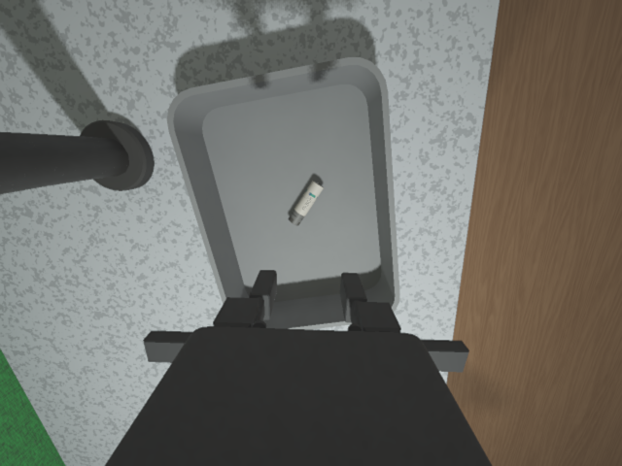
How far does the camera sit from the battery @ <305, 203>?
33.5 cm
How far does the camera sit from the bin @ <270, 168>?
34.0 cm
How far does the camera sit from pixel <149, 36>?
29.7 cm
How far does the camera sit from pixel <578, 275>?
111.5 cm
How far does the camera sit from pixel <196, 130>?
31.1 cm
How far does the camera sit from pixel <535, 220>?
104.1 cm
